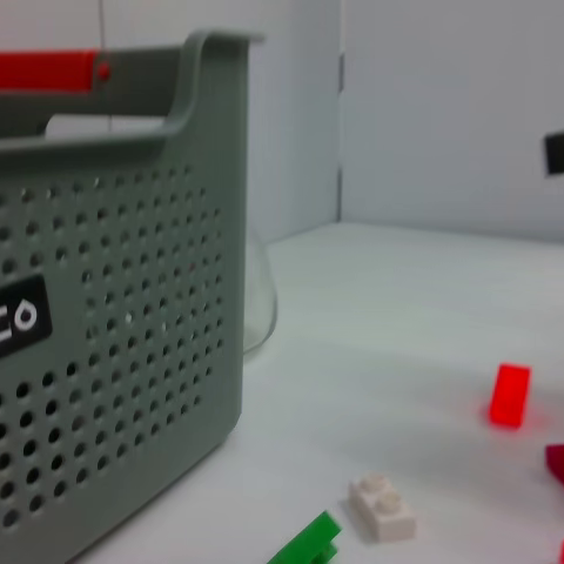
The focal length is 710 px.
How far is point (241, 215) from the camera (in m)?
0.328
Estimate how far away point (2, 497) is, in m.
0.229
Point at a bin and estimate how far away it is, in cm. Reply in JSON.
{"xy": [44, 353], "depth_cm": 23.3}
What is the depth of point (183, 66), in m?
0.271
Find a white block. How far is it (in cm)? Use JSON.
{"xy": [382, 508], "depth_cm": 28.4}
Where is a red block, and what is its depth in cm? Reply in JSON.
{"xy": [508, 394], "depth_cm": 37.5}
